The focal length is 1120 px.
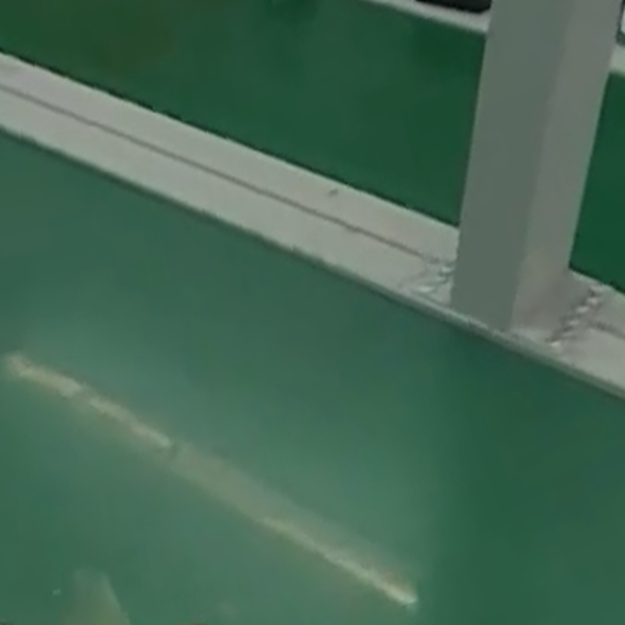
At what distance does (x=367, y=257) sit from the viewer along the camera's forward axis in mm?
696

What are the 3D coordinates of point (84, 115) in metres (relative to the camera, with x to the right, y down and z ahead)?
(-0.170, -0.147, 0.834)

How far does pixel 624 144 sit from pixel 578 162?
29.2cm

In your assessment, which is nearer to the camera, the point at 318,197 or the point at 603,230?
the point at 318,197

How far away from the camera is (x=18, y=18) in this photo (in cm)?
141.2

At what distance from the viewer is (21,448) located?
2106 millimetres

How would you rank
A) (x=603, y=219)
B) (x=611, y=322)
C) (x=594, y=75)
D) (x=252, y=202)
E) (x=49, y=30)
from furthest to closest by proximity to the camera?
(x=49, y=30) → (x=603, y=219) → (x=252, y=202) → (x=611, y=322) → (x=594, y=75)

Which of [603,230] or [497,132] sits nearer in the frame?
[497,132]

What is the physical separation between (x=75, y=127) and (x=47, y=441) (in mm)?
1355

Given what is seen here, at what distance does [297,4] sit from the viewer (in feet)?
3.574

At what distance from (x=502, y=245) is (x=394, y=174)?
0.262 m

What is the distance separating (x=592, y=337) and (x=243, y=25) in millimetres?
672

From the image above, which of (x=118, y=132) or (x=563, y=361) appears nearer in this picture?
(x=563, y=361)

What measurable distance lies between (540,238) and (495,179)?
0.184 ft

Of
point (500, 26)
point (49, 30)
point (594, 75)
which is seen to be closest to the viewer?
point (500, 26)

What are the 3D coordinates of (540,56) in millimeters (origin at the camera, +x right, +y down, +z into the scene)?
(113, -126, 543)

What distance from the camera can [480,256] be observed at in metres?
0.632

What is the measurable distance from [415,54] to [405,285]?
1.277ft

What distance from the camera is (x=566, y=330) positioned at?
640 mm

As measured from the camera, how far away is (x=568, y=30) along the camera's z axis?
53.4 cm

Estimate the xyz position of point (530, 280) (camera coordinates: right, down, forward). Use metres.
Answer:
(0.126, -0.019, 0.644)

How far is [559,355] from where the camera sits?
0.634m

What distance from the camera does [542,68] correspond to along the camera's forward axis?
0.547 metres
